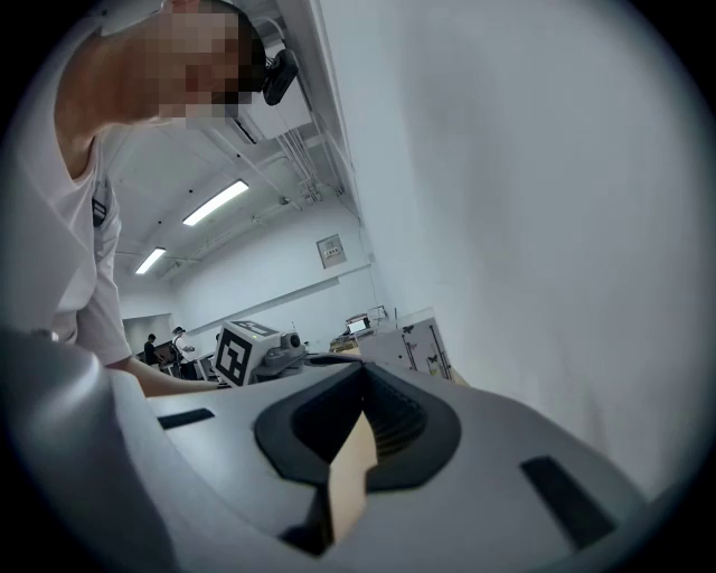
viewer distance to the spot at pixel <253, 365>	15.6 cm
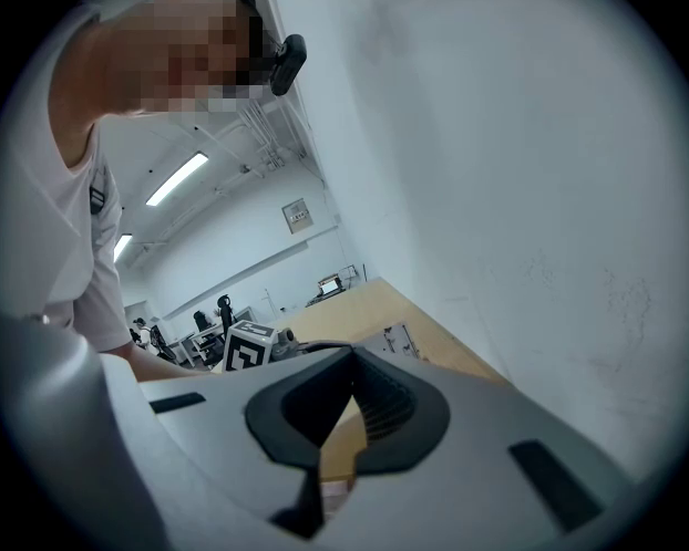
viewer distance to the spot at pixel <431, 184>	20.4 cm
